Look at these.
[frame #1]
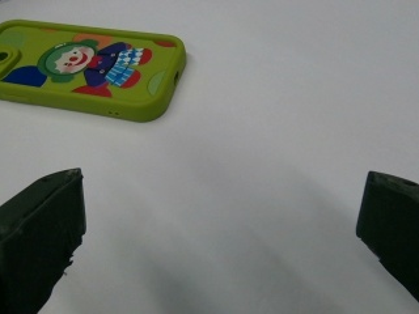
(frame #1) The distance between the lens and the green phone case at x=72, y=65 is 18.5cm.
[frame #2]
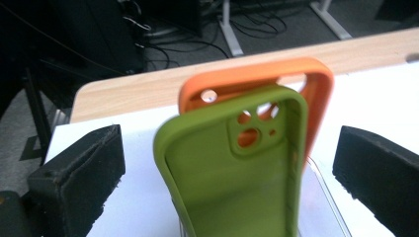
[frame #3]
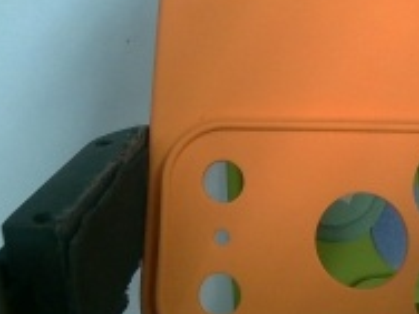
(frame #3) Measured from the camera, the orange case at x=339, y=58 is 8.2cm away.
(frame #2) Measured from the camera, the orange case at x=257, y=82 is 9.5cm away.
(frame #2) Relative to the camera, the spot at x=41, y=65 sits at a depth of 96.8cm.
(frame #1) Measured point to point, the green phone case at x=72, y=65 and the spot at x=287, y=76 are 14.5cm apart.
